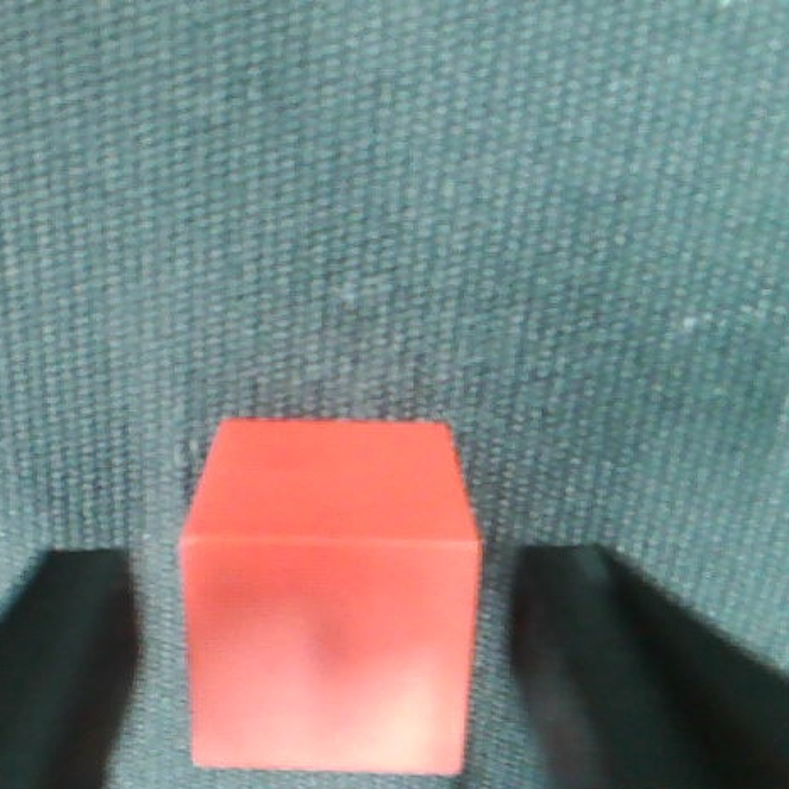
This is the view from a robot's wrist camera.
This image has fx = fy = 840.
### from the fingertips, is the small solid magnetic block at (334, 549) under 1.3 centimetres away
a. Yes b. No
b

